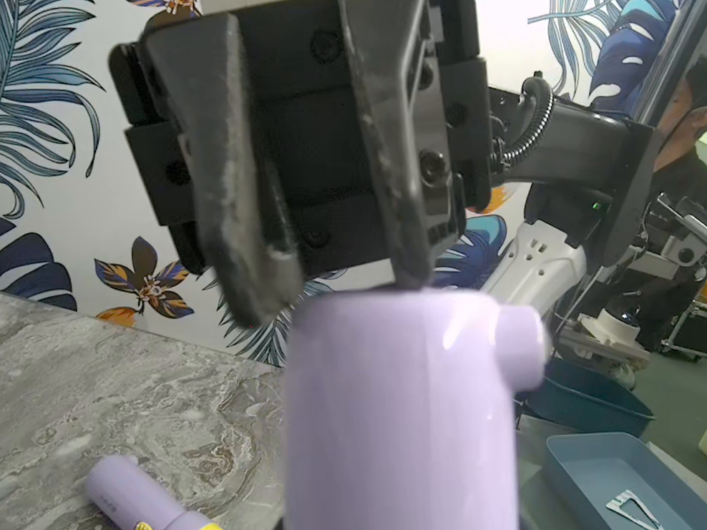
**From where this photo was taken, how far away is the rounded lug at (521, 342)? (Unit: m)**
0.079 metres

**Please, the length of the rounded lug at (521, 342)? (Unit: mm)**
14 millimetres

